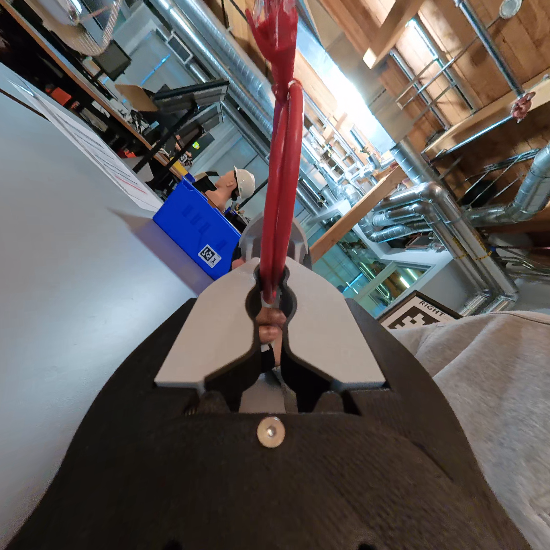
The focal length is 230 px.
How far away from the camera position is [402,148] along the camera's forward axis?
2463 millimetres

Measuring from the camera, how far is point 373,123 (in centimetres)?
242.2

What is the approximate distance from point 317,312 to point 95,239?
0.26m

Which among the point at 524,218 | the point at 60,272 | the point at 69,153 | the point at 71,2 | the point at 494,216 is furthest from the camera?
the point at 494,216

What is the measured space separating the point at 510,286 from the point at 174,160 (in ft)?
11.05

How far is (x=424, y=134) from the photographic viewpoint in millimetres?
2911

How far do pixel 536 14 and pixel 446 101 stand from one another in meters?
0.89

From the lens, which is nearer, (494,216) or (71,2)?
(71,2)

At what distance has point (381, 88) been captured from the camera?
2.32m

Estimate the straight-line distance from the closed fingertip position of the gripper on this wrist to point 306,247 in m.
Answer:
0.09

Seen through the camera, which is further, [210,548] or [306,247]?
[306,247]

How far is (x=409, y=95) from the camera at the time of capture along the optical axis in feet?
9.05

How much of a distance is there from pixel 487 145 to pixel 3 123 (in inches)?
145.83

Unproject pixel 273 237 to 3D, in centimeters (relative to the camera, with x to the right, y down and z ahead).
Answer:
(-0.1, -1.7, 10.4)

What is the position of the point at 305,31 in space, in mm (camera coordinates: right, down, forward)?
(300, -2368, 2245)

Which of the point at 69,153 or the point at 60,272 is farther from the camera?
the point at 69,153

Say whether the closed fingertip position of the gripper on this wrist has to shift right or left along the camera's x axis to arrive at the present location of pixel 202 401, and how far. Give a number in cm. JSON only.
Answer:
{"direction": "left", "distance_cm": 1.7}

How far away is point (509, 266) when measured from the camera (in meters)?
2.76

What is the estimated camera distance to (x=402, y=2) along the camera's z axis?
6.238 feet

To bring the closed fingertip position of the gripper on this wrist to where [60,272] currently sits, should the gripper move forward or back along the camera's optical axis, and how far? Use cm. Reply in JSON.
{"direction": "forward", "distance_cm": 2.4}

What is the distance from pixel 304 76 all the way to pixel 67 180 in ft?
16.40

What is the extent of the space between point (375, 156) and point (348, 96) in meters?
0.73

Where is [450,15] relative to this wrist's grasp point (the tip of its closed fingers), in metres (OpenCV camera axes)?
(1.546, -2.279, 1.887)

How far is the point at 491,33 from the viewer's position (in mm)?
1905

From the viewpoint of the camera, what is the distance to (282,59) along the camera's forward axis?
83mm

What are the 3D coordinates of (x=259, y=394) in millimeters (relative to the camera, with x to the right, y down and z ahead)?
(-18, 140, 269)

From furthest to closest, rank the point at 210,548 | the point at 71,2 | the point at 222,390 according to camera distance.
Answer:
1. the point at 71,2
2. the point at 222,390
3. the point at 210,548
